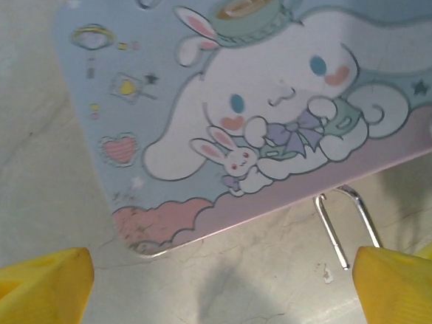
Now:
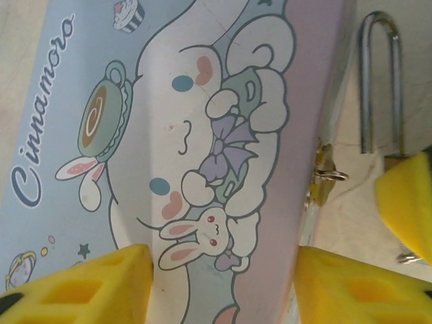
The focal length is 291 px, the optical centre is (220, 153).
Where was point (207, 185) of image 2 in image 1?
moved
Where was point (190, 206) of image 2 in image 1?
moved
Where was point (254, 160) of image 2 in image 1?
moved
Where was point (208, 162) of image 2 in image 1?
moved
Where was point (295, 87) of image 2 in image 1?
moved
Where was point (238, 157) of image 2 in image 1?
moved
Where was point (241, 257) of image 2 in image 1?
moved
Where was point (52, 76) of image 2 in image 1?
out of view
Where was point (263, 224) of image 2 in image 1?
moved
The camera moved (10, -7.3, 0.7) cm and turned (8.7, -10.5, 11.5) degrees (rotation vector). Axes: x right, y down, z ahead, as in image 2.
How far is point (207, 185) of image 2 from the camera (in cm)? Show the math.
In image 1: it moved, so can't triangulate
Depth by eye ≈ 8.2 cm
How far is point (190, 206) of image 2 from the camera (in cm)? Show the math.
In image 1: it moved, so can't triangulate
Depth by eye ≈ 8.3 cm
